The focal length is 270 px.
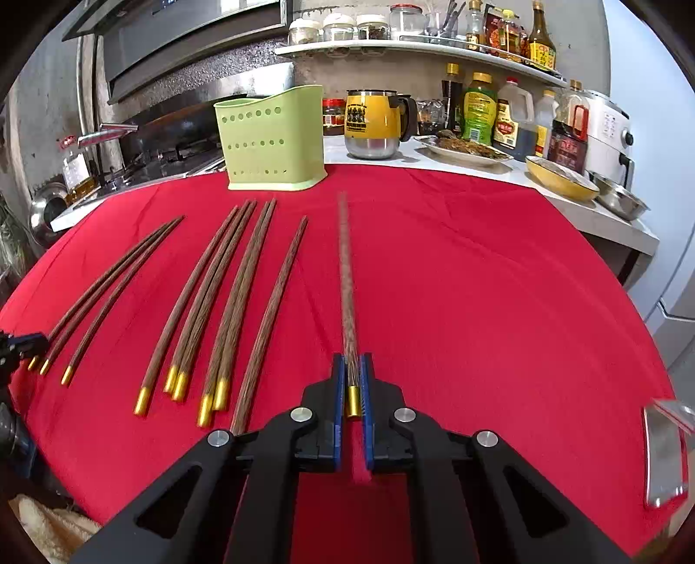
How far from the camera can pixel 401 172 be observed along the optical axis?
1.193 ft

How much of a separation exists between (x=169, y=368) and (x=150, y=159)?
1.055m

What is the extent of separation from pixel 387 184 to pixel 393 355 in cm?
25.5

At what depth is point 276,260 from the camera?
20.3 centimetres

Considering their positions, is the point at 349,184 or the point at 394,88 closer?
the point at 349,184

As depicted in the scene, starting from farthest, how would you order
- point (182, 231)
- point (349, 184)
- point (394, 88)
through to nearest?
point (394, 88)
point (349, 184)
point (182, 231)

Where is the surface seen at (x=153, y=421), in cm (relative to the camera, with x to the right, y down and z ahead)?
(-10.6, 6.7, 10.2)

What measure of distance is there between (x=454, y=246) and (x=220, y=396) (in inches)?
8.06

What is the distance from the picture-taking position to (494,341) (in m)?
0.141

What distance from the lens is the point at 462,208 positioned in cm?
27.1

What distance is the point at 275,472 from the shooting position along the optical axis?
4.9 centimetres

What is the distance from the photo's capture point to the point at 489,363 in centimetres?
13.0

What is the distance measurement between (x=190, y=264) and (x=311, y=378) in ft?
0.523

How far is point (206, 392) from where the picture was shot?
0.372 feet

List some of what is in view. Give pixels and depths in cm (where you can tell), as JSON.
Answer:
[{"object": "white cooker", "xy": [608, 130]}, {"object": "yellow mug", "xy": [374, 124], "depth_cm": 38.2}, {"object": "holder", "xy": [274, 139], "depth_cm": 27.6}]

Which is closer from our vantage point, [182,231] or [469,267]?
[469,267]

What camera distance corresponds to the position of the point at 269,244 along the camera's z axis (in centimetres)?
22.1

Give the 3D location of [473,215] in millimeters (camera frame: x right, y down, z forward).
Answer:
(133, -88, 260)
